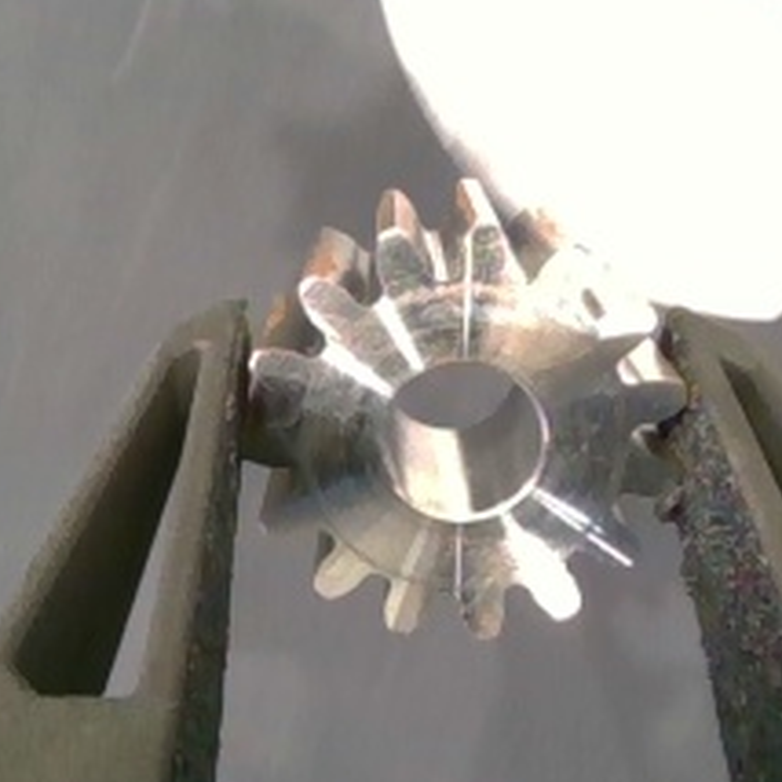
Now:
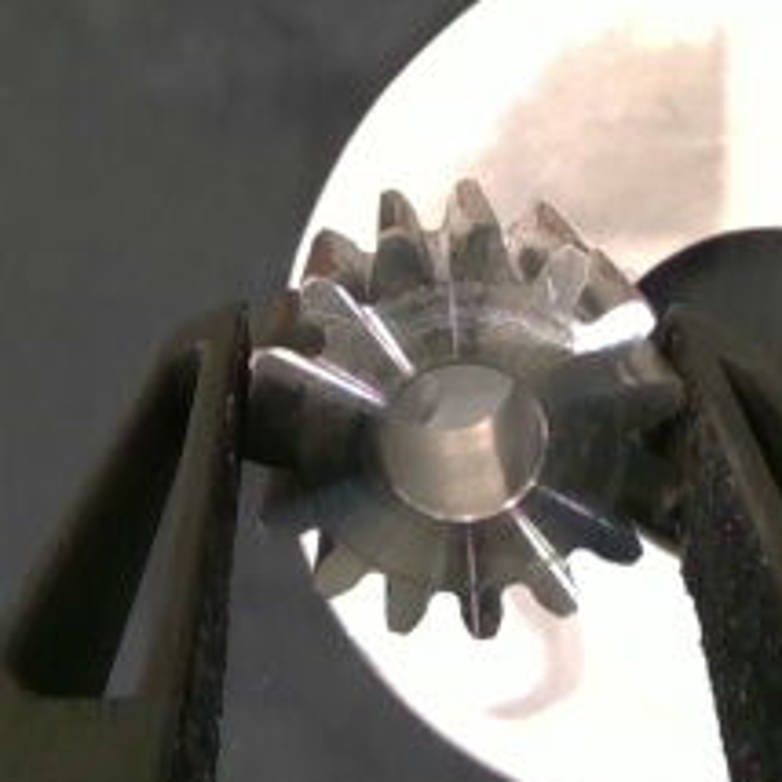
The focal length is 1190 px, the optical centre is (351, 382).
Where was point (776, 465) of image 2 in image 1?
on the gripper
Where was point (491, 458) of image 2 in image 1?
moved
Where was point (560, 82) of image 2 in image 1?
out of view
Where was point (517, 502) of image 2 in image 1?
moved
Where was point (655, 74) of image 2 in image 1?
out of view
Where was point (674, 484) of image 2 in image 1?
on the gripper
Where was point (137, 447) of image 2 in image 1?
on the gripper
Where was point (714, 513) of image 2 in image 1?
on the gripper
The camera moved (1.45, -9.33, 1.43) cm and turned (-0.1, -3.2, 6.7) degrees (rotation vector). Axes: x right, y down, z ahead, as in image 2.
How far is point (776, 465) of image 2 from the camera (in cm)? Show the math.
Same point in image 1: it moves with the camera, so can't triangulate
Estimated depth ≈ 10.2 cm
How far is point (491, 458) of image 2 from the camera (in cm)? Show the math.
Same point in image 1: it moved, so can't triangulate
Estimated depth ≈ 11.0 cm
